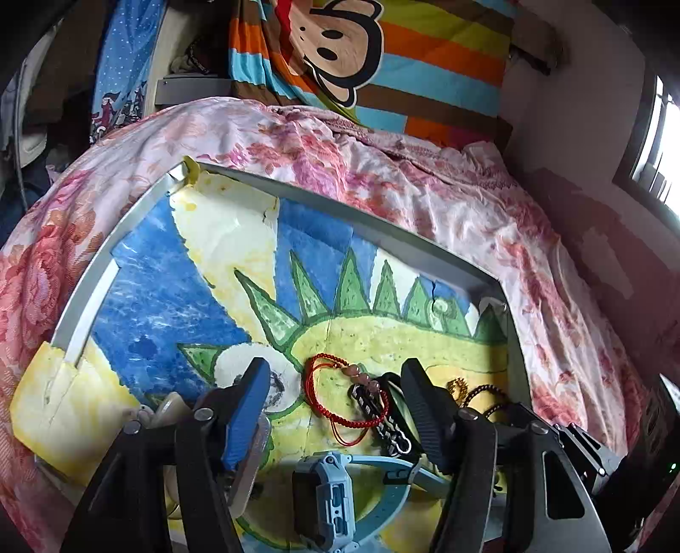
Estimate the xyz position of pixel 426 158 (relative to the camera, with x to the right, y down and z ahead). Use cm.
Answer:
(39.3, -60.3, 98.3)

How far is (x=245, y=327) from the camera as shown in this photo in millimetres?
161

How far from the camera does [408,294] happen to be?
0.232 m

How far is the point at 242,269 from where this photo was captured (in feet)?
0.601

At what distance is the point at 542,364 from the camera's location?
0.284m

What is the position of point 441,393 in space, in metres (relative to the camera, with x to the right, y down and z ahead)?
(0.043, 0.039, 0.095)

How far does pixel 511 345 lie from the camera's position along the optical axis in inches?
8.90

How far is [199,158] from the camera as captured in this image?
0.758 feet

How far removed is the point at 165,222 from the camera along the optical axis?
0.167 meters

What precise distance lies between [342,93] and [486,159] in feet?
2.625

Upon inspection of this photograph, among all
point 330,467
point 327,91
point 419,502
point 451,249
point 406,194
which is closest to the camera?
point 330,467

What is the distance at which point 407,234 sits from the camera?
235mm

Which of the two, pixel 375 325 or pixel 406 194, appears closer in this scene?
pixel 375 325

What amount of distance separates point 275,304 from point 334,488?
12.3cm

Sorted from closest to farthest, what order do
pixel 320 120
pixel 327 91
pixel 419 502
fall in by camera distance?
pixel 419 502 → pixel 320 120 → pixel 327 91

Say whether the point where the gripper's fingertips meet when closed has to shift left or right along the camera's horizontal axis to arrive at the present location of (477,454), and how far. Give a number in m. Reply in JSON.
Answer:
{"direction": "right", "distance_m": 0.043}

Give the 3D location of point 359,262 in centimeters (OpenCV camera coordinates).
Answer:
(2.0, -2.9, 22.3)

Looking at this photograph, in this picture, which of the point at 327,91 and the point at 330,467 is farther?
the point at 327,91

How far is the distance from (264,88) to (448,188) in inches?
31.42

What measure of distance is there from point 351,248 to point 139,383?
191 millimetres

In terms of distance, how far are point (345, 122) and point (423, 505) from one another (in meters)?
1.135

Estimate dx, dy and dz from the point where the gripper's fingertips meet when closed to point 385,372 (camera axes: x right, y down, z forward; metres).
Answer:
(0.035, 0.019, 0.047)

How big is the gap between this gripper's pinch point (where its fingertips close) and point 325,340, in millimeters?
49

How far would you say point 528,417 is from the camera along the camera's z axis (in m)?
0.151

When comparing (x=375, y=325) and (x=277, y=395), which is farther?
(x=375, y=325)

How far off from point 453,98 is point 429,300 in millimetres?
1443

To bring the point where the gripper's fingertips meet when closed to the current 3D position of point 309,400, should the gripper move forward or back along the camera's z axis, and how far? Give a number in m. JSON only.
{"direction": "forward", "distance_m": 0.021}
